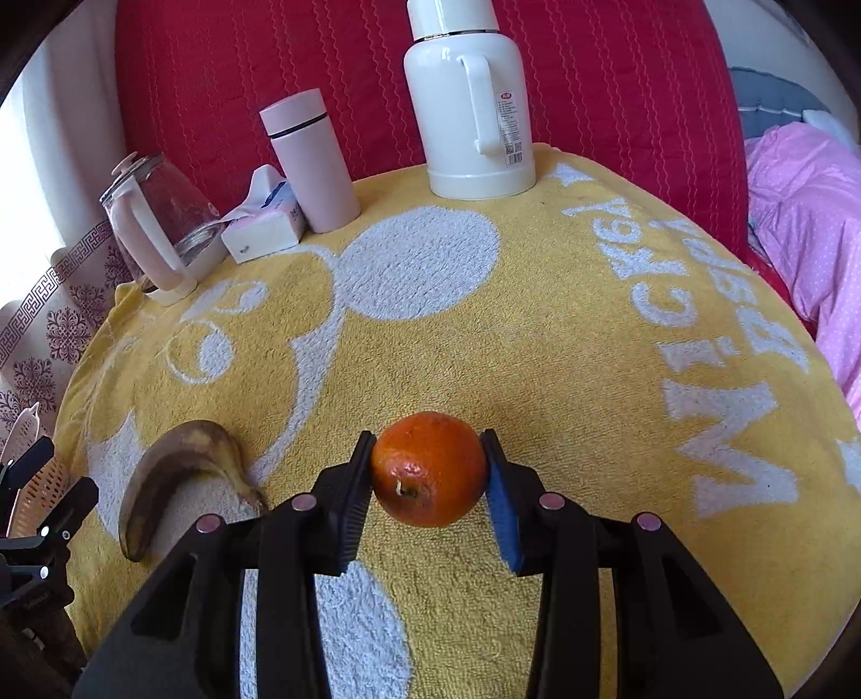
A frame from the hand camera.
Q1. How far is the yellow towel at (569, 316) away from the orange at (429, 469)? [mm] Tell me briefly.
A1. The distance separating the yellow towel at (569, 316) and the orange at (429, 469) is roughly 134 millimetres.

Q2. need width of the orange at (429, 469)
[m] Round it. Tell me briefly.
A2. The orange at (429, 469) is roughly 0.04 metres across.

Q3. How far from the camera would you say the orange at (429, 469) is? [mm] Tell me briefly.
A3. Seen from the camera, the orange at (429, 469) lies at a depth of 92 millimetres.

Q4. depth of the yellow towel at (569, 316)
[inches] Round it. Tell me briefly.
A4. Measured from the camera, the yellow towel at (569, 316) is 7 inches away.

